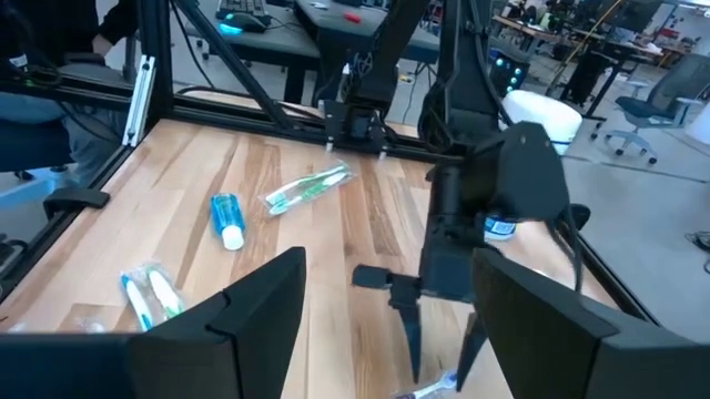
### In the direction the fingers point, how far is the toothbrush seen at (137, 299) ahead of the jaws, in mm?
Around 195 mm to go.

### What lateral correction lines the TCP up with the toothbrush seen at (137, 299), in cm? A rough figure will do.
Estimate: 22 cm to the left.

